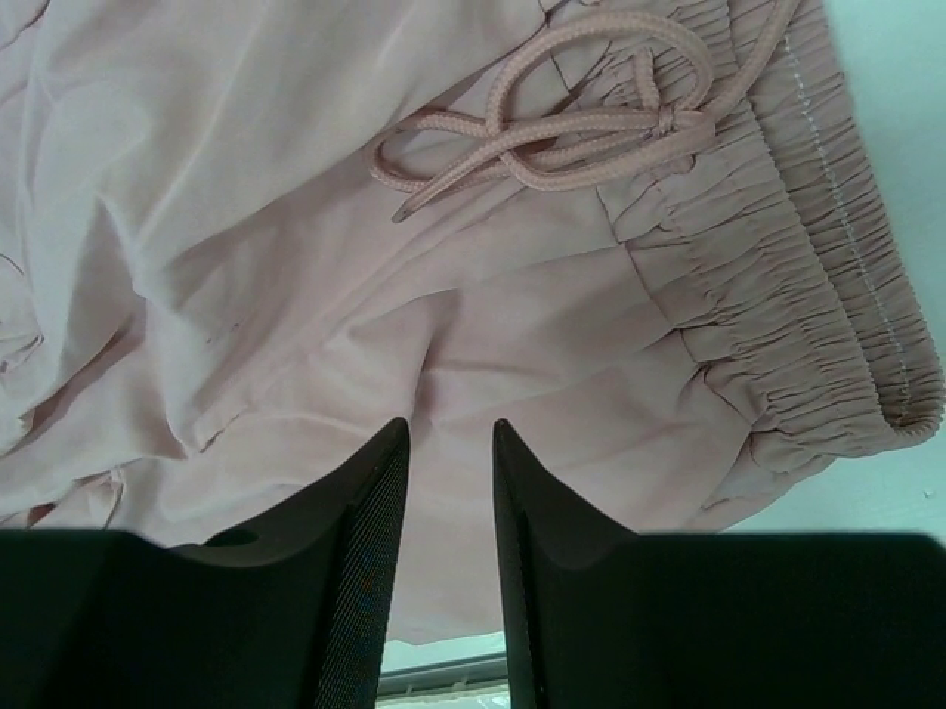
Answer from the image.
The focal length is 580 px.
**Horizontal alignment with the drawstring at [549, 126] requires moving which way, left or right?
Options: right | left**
right

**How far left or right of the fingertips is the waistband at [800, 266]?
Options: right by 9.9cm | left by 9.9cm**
right by 9.9cm

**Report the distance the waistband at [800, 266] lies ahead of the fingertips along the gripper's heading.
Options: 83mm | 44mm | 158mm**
44mm

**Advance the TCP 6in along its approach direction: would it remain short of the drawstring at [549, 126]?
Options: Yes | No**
No

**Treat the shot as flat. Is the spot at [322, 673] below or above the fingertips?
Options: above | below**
below

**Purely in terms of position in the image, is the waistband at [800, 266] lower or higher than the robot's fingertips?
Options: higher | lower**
higher

